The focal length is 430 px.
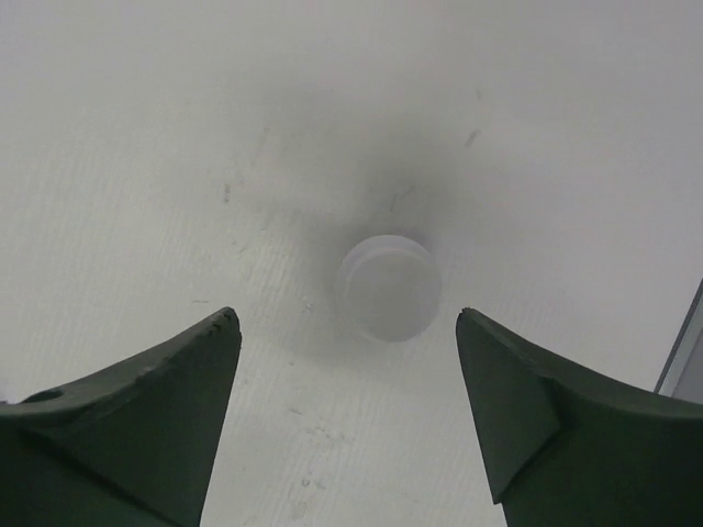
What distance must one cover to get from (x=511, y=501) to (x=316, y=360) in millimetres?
171

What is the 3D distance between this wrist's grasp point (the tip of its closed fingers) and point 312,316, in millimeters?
113

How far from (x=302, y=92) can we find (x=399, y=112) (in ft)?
0.190

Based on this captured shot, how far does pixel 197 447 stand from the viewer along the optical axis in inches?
4.26

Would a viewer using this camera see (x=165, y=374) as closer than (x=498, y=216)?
Yes

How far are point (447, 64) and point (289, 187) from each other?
0.384ft

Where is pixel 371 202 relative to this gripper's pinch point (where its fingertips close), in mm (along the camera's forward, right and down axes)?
(105, 13, -56)

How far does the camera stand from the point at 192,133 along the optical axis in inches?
9.95

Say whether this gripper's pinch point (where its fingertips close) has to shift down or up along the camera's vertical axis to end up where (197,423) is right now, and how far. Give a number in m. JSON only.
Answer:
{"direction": "down", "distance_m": 0.022}

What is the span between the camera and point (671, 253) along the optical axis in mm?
254

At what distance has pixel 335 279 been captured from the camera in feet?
0.844

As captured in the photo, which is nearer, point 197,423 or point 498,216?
point 197,423

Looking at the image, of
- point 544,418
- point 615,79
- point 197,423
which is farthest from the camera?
point 615,79

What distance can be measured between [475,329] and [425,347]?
133 mm

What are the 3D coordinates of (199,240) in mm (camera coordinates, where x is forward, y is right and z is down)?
(257, -93, -15)

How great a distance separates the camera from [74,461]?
2.39 inches

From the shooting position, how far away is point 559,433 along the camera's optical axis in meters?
0.078

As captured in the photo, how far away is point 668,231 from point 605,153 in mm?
61

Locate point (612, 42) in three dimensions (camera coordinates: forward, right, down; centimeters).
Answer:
(24.6, 15.1, -13.0)

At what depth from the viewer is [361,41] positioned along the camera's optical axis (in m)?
0.247

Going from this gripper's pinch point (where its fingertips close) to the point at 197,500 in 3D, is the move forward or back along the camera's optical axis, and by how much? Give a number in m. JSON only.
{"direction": "back", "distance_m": 0.040}

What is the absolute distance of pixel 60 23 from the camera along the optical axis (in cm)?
24.9

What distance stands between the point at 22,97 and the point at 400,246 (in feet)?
0.803

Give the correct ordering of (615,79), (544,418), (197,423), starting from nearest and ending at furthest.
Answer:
(544,418) < (197,423) < (615,79)

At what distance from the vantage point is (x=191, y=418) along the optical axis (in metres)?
0.105

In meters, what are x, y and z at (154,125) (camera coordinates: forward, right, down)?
(0.253, -0.118, -0.084)

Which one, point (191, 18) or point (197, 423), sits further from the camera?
point (191, 18)
